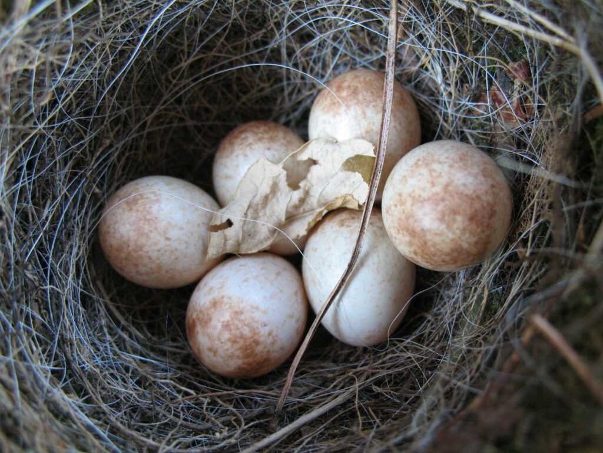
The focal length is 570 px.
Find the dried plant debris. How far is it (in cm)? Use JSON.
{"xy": [292, 195], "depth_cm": 7.2}
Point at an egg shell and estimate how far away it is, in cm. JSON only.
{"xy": [366, 282], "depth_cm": 6.7}
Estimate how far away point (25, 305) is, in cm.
6.3
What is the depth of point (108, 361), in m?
0.069
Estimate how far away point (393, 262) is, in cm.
6.8
